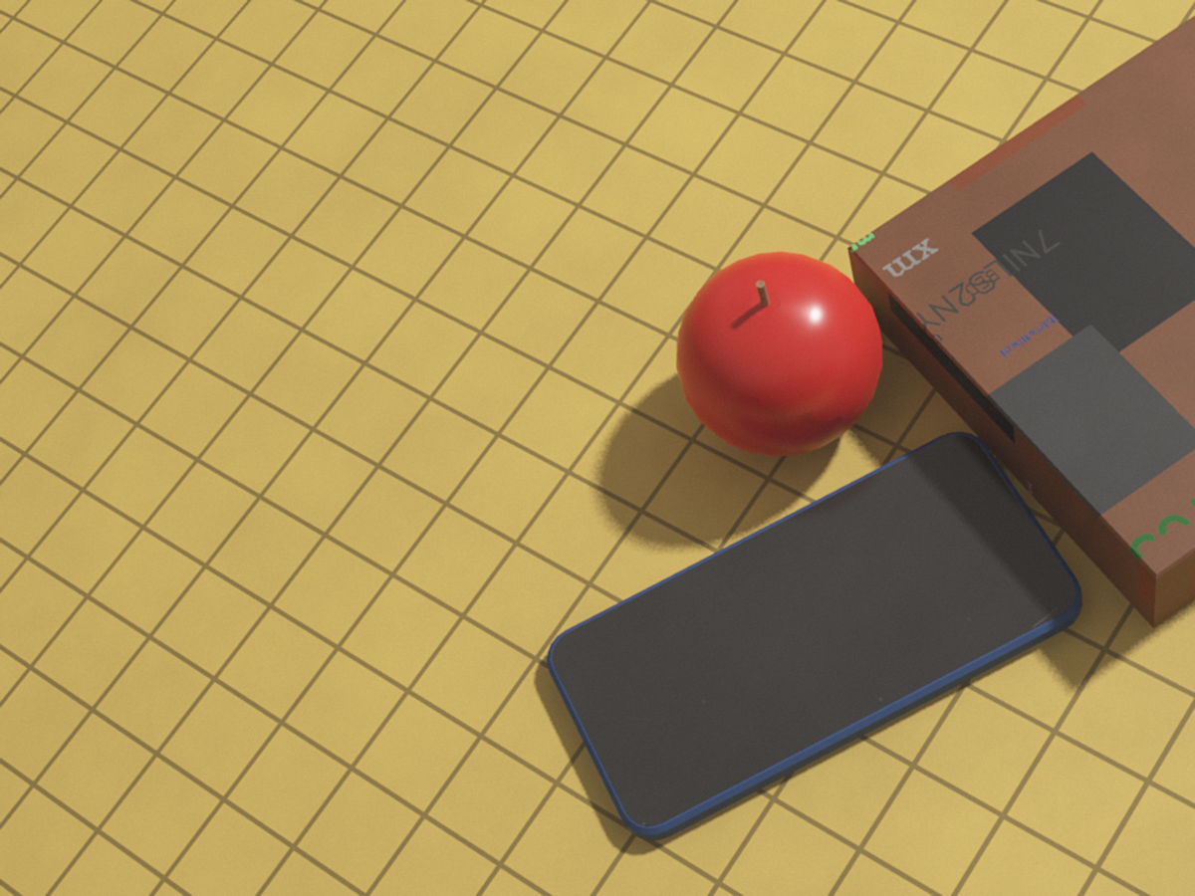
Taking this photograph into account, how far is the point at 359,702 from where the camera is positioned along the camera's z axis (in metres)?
0.625

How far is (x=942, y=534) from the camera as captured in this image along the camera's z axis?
0.602 metres

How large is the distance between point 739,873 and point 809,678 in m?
0.059

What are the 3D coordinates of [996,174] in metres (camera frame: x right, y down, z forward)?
(0.122, -0.084, 0.628)

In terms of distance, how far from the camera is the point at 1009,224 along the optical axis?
618 millimetres

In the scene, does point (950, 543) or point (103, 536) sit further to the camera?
point (103, 536)

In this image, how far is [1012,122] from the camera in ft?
2.224

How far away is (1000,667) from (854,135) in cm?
19.8

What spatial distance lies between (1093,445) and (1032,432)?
1.8 cm

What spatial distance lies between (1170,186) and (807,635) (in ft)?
0.567

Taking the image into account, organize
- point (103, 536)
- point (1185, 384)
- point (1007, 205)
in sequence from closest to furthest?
point (1185, 384)
point (1007, 205)
point (103, 536)

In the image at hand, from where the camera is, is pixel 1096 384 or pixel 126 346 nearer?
pixel 1096 384

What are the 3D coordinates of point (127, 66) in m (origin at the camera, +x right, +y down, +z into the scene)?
(-0.177, -0.144, 0.777)

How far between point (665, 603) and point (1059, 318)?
0.467 ft

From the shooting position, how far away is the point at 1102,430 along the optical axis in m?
0.578

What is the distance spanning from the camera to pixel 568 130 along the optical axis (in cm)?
71.6

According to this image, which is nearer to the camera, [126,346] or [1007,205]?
[1007,205]

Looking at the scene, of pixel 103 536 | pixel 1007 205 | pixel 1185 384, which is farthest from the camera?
pixel 103 536

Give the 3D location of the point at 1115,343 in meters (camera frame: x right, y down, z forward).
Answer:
(0.149, -0.030, 0.591)

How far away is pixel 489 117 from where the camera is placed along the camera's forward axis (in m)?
0.727

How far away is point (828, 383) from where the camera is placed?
0.593m

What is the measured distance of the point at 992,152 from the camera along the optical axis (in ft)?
2.073

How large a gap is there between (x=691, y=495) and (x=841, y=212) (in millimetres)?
112
